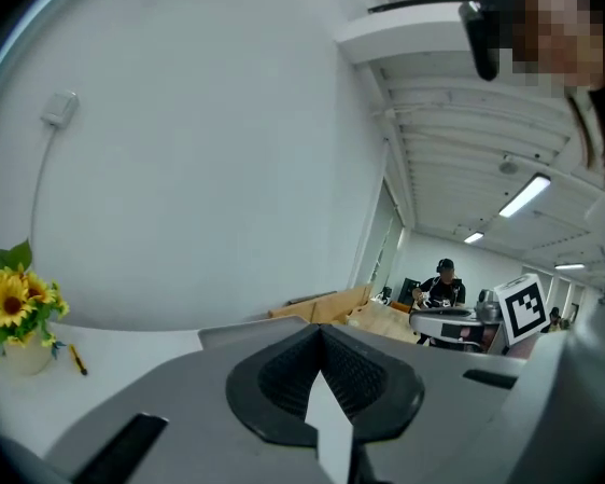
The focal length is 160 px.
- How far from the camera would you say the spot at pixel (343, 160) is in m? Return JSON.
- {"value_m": 1.00}
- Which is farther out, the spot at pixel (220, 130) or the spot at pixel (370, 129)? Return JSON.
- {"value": "spot at pixel (370, 129)"}
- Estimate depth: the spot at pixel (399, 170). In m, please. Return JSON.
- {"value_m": 2.00}
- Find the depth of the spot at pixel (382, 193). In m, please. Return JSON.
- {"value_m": 2.33}
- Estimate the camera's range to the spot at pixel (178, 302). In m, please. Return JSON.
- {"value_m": 0.47}
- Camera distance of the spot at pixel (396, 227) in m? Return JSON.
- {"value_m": 3.74}
